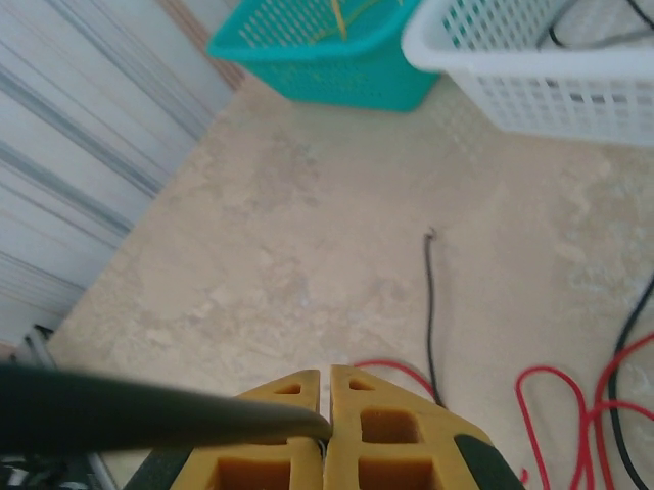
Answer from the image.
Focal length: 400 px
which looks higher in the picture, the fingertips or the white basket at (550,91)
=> the white basket at (550,91)
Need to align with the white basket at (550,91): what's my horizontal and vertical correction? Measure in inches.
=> right: 4.9 inches, up: 1.9 inches
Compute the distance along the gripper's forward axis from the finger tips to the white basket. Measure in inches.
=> around 6.9 inches
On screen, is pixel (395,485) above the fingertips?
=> no
